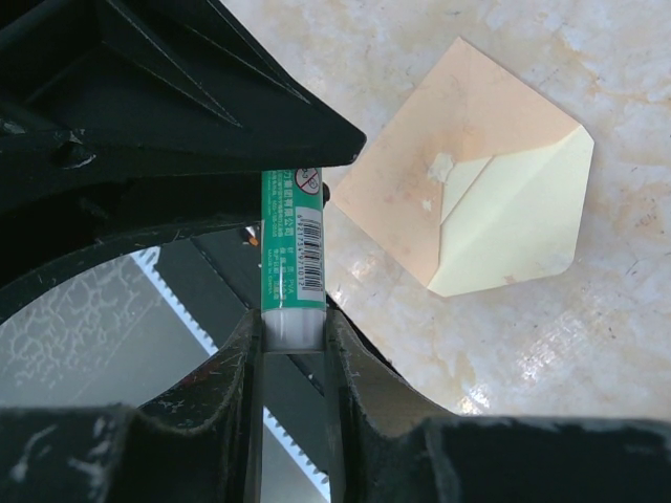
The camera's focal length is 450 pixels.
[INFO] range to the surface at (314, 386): 15.9 in.
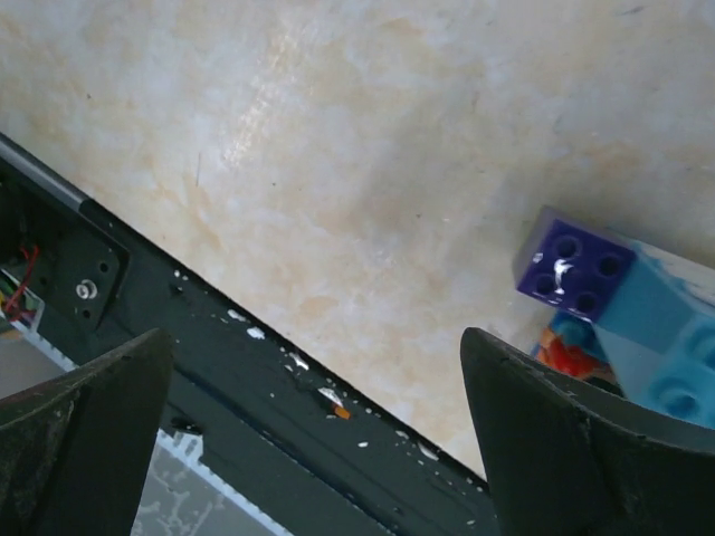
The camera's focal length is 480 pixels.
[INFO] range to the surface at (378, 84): 9.6 in.
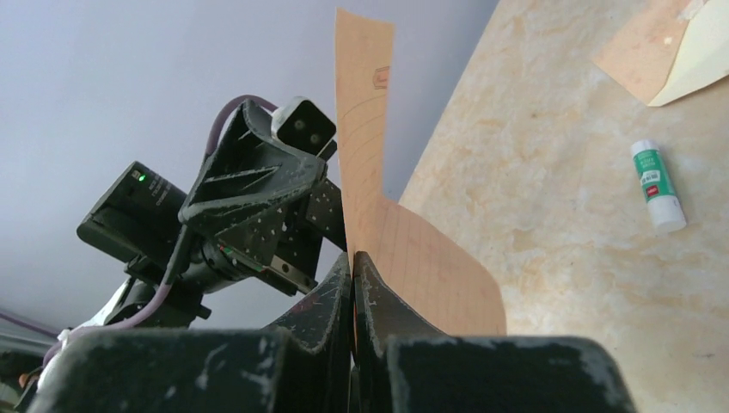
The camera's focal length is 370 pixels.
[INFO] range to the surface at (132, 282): 13.2 in.
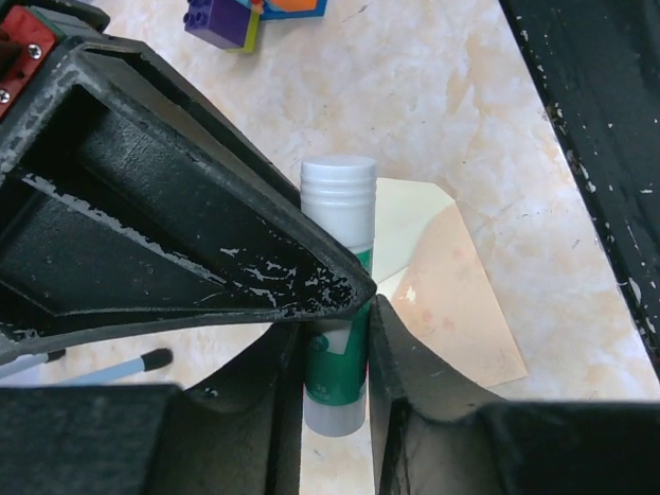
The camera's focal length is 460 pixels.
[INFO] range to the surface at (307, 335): 5.1 in.
